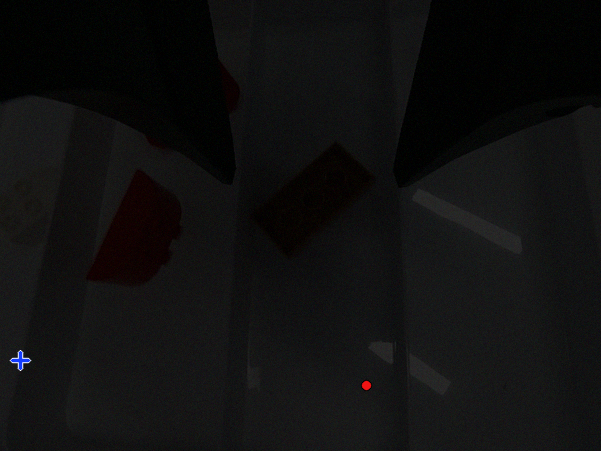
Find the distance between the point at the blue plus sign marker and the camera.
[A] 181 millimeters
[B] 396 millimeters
A
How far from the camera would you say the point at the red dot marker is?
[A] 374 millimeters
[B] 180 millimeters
B
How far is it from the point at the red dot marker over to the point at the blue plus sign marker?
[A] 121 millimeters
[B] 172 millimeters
B
